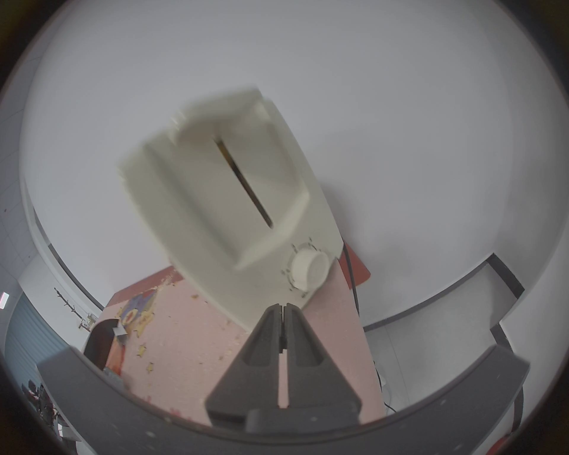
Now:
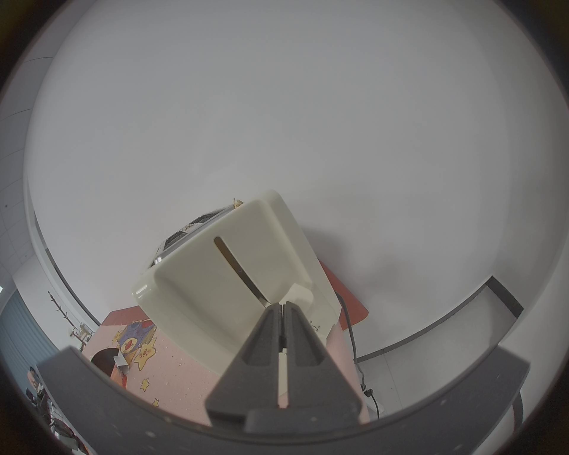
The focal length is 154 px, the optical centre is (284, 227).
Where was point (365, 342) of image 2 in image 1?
[368, 311]
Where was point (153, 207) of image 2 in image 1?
hidden
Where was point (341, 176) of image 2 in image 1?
[339, 124]
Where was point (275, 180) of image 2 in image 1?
hidden
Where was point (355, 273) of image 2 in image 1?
[357, 229]
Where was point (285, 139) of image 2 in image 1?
[282, 88]
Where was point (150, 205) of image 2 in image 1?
hidden
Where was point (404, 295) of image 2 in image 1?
[407, 258]
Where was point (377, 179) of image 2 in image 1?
[375, 128]
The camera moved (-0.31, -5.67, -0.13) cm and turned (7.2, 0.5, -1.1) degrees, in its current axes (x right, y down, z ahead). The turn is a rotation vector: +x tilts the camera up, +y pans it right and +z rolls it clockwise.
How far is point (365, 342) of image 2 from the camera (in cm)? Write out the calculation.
Match in image 1: (368, 311)
Lens distortion: too large to triangulate
Estimated depth ≈ 47.6 cm
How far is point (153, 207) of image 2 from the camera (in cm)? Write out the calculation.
Match in image 1: hidden, so can't triangulate
Estimated depth ≈ 26.5 cm
